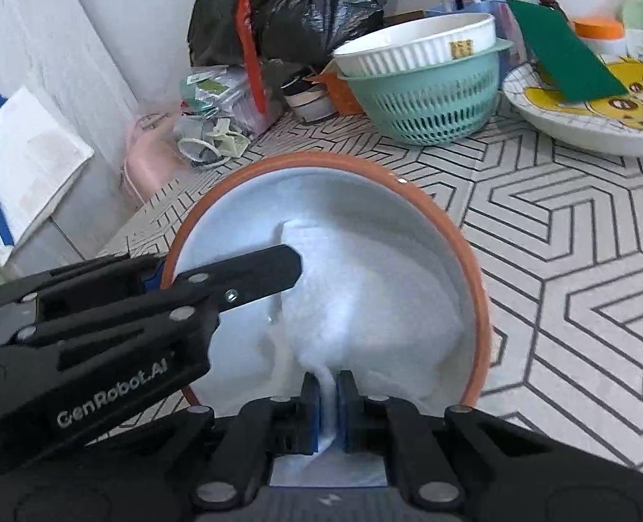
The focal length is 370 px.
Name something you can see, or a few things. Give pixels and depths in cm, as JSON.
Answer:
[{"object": "bowl", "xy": [379, 221], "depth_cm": 12.0}, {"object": "white cloth", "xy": [362, 307], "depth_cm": 12.5}]

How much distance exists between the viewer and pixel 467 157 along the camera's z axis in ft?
0.911

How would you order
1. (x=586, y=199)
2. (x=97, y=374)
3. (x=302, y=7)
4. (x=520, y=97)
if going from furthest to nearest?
(x=302, y=7) → (x=520, y=97) → (x=586, y=199) → (x=97, y=374)

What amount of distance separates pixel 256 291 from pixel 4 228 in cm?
74.9

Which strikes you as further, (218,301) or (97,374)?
(218,301)

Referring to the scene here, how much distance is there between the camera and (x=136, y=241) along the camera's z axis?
45.0 centimetres

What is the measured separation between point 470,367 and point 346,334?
0.139ft

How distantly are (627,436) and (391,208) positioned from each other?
0.127m

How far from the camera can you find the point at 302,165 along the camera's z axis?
11.3 cm

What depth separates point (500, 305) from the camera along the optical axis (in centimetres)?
17.1

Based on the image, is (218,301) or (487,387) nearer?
(218,301)

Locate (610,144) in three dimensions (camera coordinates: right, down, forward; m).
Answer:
(0.188, -0.081, 0.187)

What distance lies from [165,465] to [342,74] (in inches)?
12.21

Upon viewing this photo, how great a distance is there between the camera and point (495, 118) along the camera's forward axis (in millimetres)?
309

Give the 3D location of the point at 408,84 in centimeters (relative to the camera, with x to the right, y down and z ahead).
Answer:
(6.2, -12.9, 24.8)

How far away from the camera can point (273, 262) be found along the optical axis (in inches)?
4.90

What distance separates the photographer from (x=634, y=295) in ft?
0.449

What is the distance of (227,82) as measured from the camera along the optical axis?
0.475 metres
